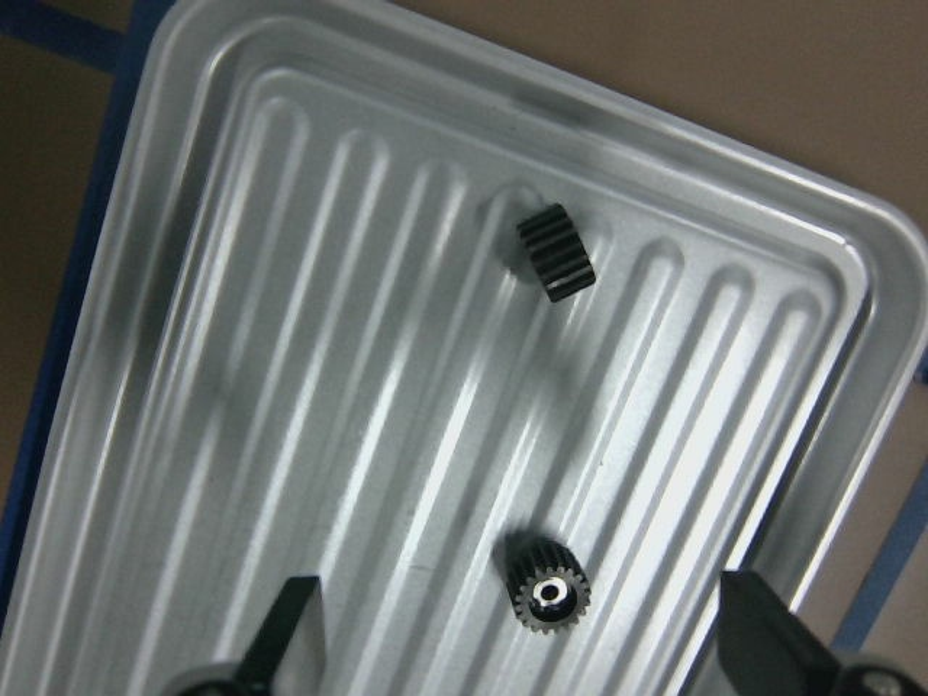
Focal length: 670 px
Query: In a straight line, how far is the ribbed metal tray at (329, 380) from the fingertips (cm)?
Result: Around 7.0 cm, I'd say.
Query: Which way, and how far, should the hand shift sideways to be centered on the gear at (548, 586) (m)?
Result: Approximately 0.010 m to the right.
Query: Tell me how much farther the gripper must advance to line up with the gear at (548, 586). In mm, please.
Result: Approx. 23 mm.
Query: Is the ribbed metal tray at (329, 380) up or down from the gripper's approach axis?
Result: You'd move up.
